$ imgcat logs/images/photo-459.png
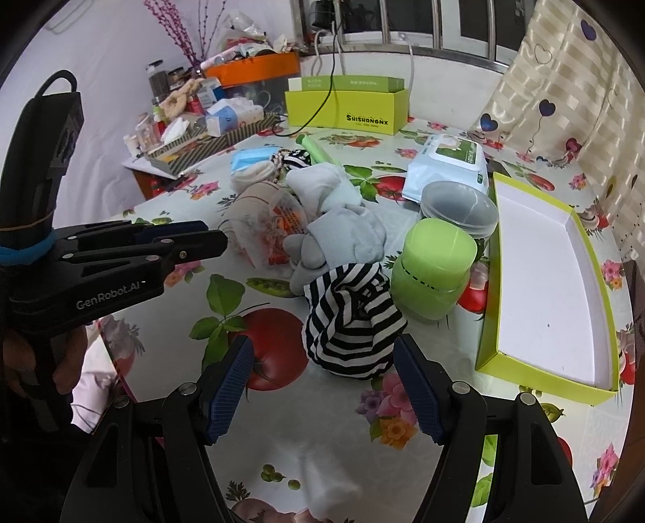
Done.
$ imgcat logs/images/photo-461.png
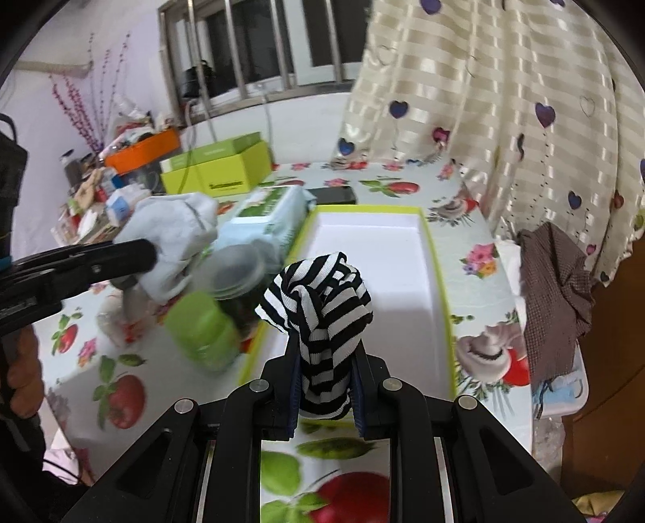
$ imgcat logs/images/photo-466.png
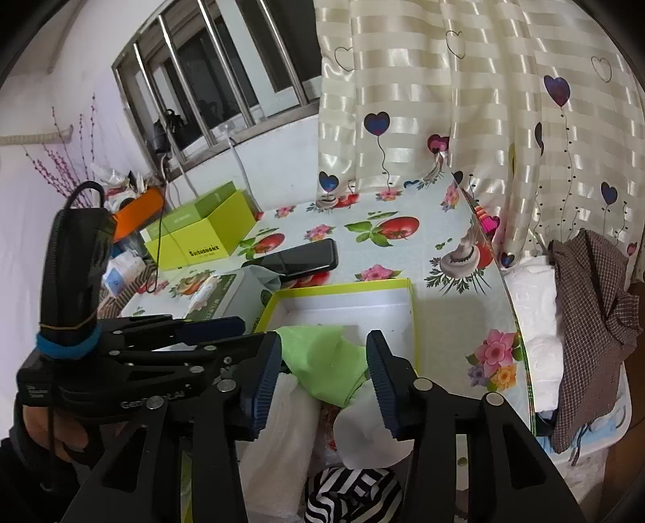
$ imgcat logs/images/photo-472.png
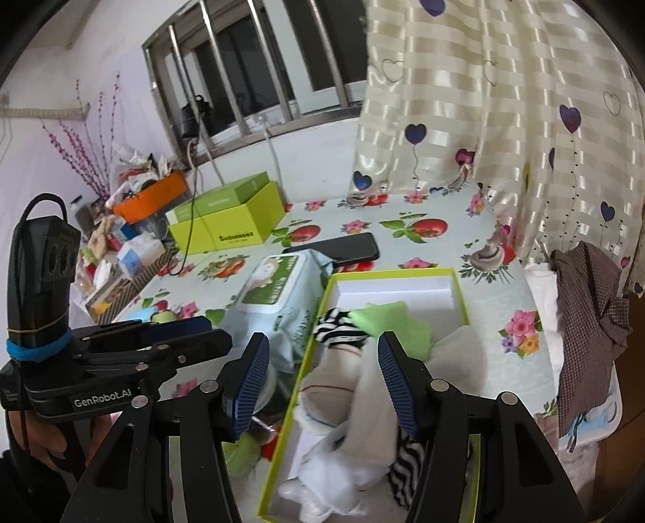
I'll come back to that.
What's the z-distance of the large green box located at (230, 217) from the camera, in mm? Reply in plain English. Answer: Roughly 487 millimeters.
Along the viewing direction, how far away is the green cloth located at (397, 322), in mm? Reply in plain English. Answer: About 208 millimeters.
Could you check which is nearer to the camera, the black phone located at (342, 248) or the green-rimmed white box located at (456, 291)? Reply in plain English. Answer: The green-rimmed white box.
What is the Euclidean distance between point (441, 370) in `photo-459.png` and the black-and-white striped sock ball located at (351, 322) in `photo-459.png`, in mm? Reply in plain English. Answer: About 74 millimeters, straight-line.
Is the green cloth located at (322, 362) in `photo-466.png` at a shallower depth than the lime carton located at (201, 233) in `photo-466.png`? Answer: yes
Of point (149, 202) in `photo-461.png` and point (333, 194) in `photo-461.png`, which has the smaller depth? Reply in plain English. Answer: Point (149, 202) in `photo-461.png`, by the look of it.
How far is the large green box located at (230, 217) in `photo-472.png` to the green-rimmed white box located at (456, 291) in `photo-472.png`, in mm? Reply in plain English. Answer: Roughly 438 millimeters.
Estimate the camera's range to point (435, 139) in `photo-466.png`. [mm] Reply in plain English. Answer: Approximately 357 millimeters.
